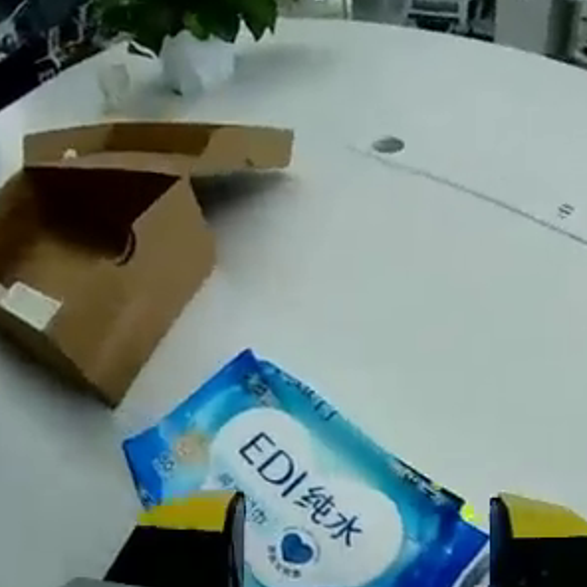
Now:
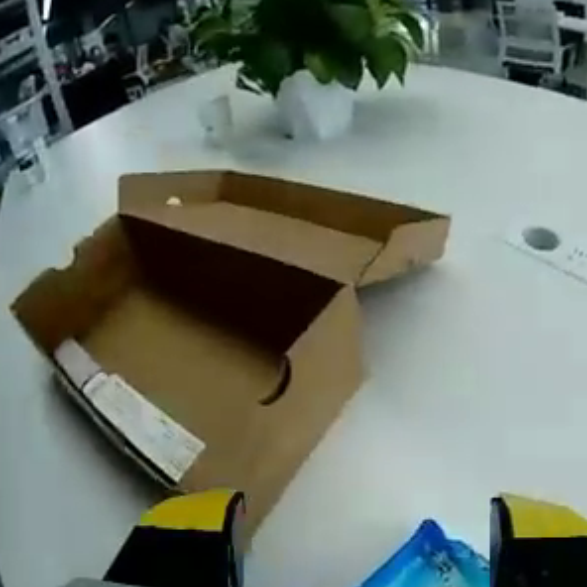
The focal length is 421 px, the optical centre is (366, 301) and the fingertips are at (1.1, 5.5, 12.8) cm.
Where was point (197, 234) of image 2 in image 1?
[80, 167]
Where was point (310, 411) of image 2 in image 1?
[164, 284]
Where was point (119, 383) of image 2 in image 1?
[19, 286]
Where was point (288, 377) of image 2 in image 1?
[134, 245]
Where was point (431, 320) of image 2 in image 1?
[277, 216]
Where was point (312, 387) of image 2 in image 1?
[159, 259]
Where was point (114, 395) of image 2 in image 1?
[14, 294]
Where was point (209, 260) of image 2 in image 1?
[91, 187]
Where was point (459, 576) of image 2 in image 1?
[273, 397]
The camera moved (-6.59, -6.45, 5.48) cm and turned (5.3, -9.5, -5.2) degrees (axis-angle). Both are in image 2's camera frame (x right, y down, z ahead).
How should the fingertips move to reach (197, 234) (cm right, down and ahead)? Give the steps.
In image 1: (80, 167)
Lens distortion: too large to triangulate
Depth by eye ≈ 31.8 cm
Right of the camera ≈ -13.6 cm
Down from the camera ≈ -5.4 cm
Offset = (right, down, depth) - fingertips = (-13.6, -5.4, 31.8) - (1.1, 5.5, 12.8) = (-14.7, -10.9, 19.0) cm
Between the fingers? no
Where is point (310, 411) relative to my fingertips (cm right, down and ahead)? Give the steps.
In image 1: (164, 284)
Lens distortion: too large to triangulate
Depth by eye ≈ 24.8 cm
Right of the camera ≈ -3.4 cm
Down from the camera ≈ 6.7 cm
Offset = (right, down, depth) - fingertips = (-3.4, 6.7, 24.8) - (1.1, 5.5, 12.8) = (-4.5, 1.2, 12.0) cm
Between the fingers? no
